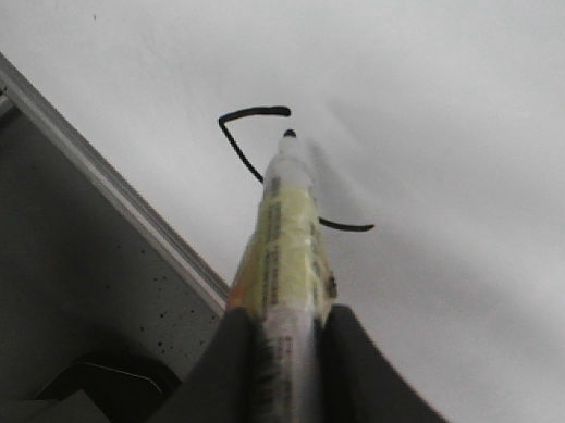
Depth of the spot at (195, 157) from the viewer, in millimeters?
255 mm.
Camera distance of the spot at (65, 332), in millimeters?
1149 mm.
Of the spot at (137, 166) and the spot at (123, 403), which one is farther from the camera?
The spot at (123, 403).
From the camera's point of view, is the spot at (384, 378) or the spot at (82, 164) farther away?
The spot at (82, 164).
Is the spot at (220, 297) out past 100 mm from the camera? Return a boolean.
True
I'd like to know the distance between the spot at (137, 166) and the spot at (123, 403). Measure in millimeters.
776 mm.
